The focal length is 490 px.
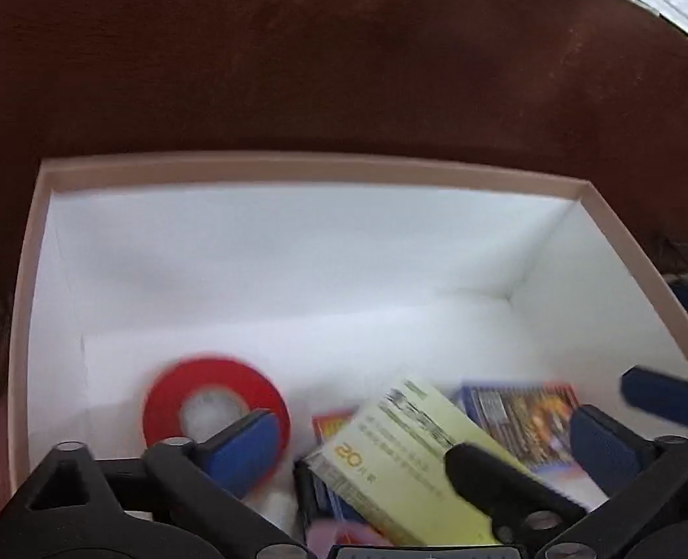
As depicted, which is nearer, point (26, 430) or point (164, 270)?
point (26, 430)

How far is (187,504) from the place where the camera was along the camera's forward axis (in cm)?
7.6

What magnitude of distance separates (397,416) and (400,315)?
0.105 metres

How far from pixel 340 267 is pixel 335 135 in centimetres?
8.2

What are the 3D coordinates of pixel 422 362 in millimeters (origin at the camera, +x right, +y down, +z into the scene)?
(48, 51, 298)

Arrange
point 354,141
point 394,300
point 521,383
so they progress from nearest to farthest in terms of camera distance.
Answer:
point 354,141 < point 521,383 < point 394,300

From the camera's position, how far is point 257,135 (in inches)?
7.88

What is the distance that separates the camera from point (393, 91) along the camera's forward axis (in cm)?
20.5

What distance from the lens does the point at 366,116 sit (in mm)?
211

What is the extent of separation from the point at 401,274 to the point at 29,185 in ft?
0.691

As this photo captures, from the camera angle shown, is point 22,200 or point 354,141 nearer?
point 22,200

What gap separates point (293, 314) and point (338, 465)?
108mm

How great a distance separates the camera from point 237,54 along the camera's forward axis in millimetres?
170

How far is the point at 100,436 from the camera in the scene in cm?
21.3

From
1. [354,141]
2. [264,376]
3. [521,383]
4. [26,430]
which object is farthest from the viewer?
[521,383]

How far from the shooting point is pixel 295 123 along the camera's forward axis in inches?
7.96

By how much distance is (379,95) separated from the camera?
205mm

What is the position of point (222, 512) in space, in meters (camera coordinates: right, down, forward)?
(-0.022, 0.038, 0.074)

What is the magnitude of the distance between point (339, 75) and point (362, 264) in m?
0.113

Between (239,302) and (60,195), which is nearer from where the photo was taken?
(60,195)

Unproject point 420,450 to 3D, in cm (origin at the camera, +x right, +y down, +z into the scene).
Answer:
(3.3, 7.7, 21.1)

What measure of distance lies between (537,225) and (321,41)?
7.31 inches

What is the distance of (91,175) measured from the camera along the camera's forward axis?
0.567 ft
